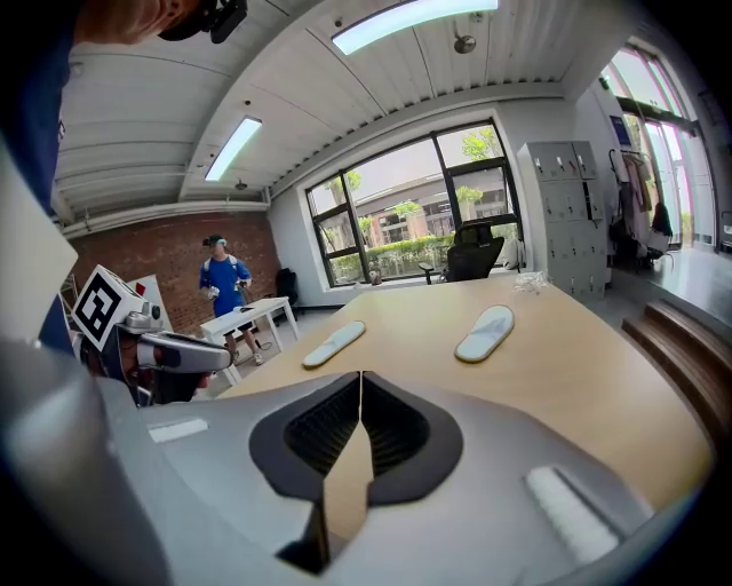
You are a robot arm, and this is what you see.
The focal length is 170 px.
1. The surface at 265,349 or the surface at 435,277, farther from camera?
the surface at 435,277
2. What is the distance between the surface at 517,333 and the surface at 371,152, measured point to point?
307cm
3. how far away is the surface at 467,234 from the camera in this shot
111cm
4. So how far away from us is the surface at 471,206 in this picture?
215cm
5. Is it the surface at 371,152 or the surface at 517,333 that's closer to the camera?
the surface at 517,333
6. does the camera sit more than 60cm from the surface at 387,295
yes
